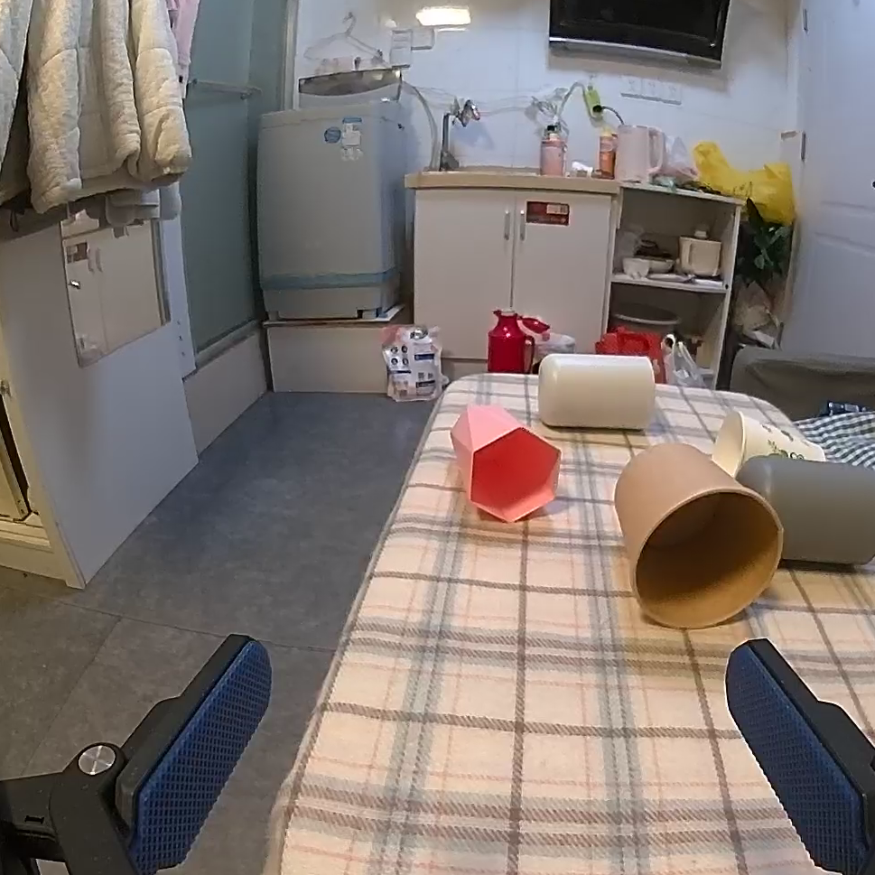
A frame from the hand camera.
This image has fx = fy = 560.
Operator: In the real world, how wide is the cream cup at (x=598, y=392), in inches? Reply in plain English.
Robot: The cream cup at (x=598, y=392) has a width of 2.7in.
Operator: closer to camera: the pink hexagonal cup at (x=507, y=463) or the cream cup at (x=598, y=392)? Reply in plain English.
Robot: Measured from the camera, the closer of the pink hexagonal cup at (x=507, y=463) and the cream cup at (x=598, y=392) is the pink hexagonal cup.
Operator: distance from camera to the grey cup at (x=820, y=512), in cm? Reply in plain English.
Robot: Seen from the camera, the grey cup at (x=820, y=512) lies at a depth of 31.6cm.
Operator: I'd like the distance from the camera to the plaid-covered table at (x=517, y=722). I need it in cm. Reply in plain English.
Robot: The camera is separated from the plaid-covered table at (x=517, y=722) by 24.1cm.
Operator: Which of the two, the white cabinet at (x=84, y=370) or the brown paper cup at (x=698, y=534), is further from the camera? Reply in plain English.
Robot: Comparing the brown paper cup at (x=698, y=534) and the white cabinet at (x=84, y=370), the more distant object is the white cabinet.
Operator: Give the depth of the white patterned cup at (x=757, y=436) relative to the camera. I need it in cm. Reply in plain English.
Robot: The range from the camera to the white patterned cup at (x=757, y=436) is 38.6cm.
